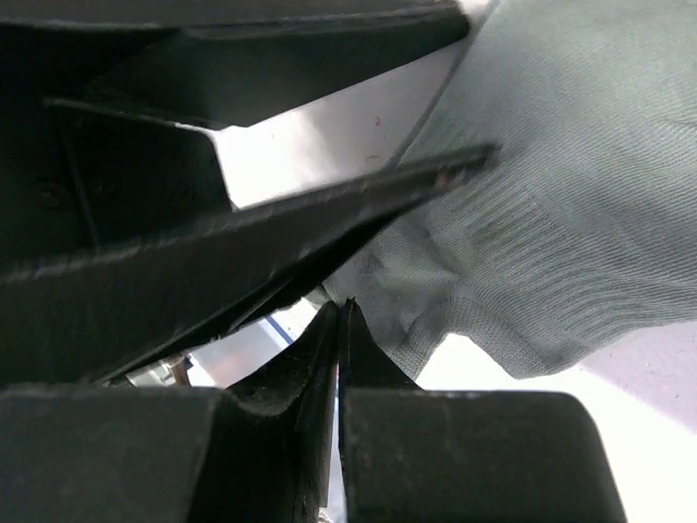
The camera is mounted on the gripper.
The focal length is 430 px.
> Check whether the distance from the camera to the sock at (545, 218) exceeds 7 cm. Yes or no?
Yes.
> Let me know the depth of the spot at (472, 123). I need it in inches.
Its depth is about 4.5 in.
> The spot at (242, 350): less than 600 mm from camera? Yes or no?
Yes.
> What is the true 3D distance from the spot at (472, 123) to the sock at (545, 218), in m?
Just about 0.032 m.
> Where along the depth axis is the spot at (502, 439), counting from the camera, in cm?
Maybe 3.1 cm.
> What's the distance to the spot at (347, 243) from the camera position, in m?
It's roughly 0.118 m from the lens.
